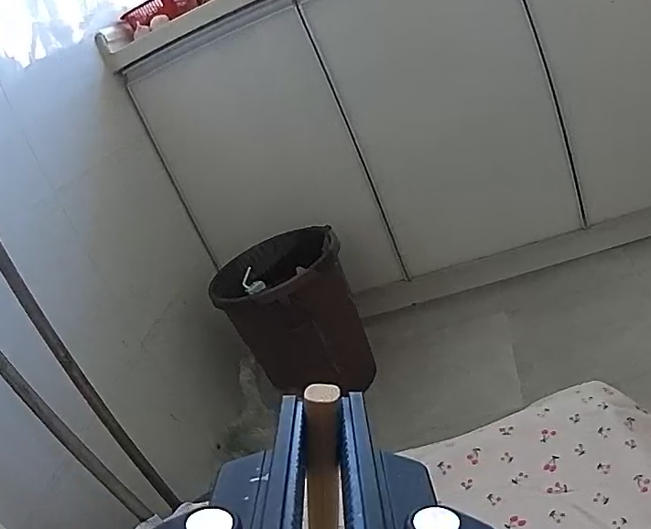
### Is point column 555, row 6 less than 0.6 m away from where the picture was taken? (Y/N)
N

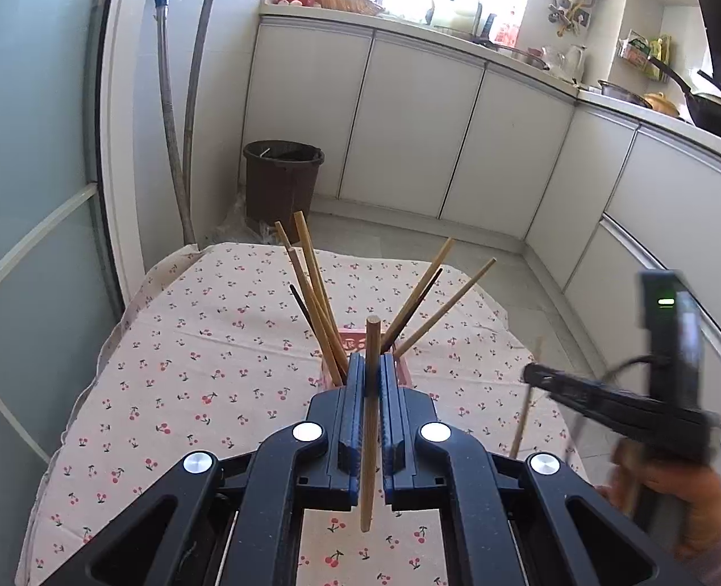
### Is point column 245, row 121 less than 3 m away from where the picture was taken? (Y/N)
Y

